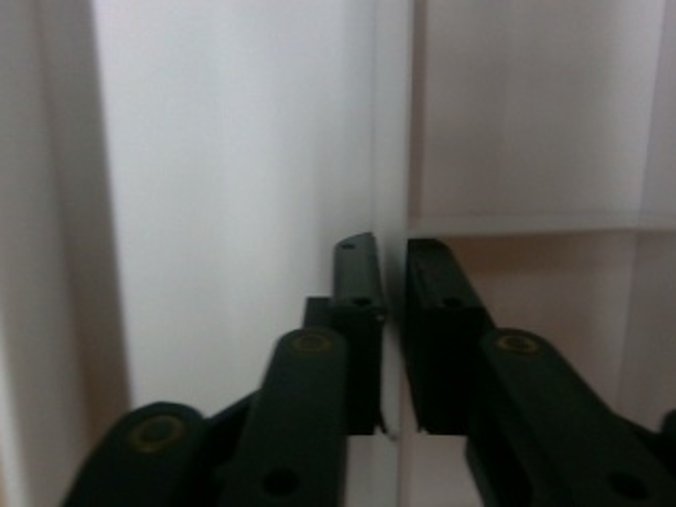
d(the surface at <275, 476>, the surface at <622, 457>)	3.6 centimeters
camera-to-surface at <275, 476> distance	4.7 centimeters
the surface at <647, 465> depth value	4.6 centimeters
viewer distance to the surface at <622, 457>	4.7 centimeters
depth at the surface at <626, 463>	4.6 centimeters
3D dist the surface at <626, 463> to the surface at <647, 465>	0.2 centimeters
